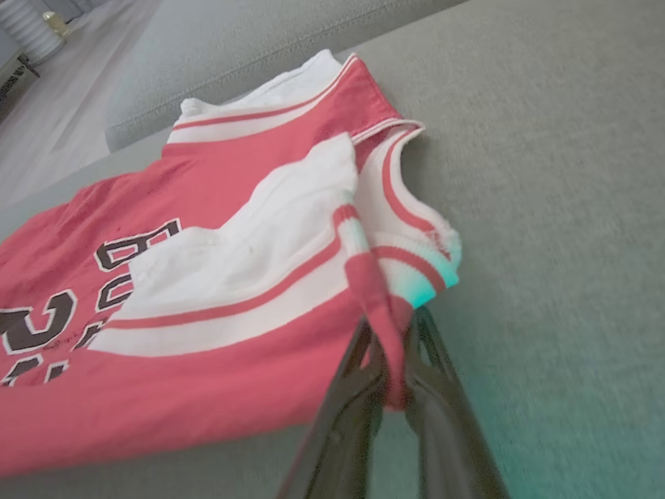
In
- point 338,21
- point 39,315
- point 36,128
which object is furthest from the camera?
point 36,128

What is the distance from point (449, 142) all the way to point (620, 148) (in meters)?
0.079

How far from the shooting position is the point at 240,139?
280 millimetres

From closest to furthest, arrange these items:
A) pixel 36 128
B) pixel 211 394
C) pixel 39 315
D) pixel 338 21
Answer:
1. pixel 211 394
2. pixel 39 315
3. pixel 338 21
4. pixel 36 128

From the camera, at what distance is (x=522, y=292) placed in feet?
0.469

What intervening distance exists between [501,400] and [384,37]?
299 mm

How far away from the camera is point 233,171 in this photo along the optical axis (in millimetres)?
259

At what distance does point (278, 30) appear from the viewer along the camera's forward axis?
0.520 m

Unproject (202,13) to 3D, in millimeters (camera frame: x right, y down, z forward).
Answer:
(-181, -332, 618)

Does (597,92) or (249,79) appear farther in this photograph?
(249,79)

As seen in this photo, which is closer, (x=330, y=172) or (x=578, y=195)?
(x=578, y=195)

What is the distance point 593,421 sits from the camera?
111mm

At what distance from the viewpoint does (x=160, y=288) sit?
0.647ft

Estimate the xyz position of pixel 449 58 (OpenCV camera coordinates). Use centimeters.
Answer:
(7.5, -12.2, 25.8)

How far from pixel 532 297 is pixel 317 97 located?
0.186 meters

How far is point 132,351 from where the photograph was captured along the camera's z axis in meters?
0.185

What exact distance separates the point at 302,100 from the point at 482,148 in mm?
129

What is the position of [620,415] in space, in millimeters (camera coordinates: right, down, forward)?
(90, 52, 109)

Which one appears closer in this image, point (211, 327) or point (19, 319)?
point (211, 327)

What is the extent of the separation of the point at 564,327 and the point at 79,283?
0.270 m

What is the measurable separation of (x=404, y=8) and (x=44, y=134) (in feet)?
6.723

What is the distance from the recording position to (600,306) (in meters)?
0.128

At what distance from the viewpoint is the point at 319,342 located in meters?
0.137
